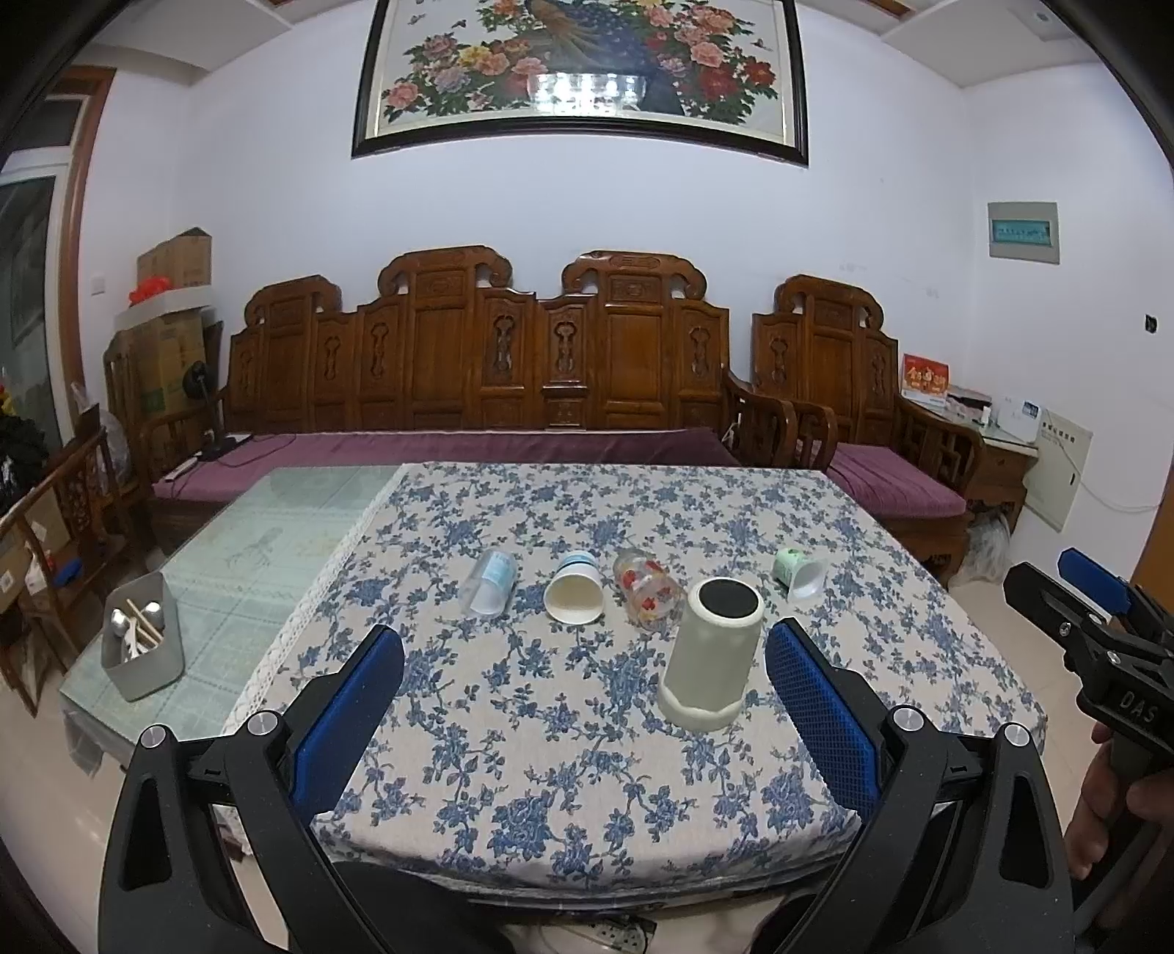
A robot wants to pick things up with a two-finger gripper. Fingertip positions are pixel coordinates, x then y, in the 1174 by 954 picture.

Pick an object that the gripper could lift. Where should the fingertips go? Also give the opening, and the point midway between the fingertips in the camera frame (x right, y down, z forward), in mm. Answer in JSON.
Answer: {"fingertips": [[462, 580], [525, 591]], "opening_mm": 86, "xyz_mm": [-116, 108, 548]}

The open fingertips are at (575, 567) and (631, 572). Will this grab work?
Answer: No

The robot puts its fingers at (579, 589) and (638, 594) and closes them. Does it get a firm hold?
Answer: No

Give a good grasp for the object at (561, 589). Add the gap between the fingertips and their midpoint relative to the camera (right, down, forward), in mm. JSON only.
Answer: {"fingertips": [[543, 583], [613, 584]], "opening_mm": 84, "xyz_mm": [-10, 103, 544]}

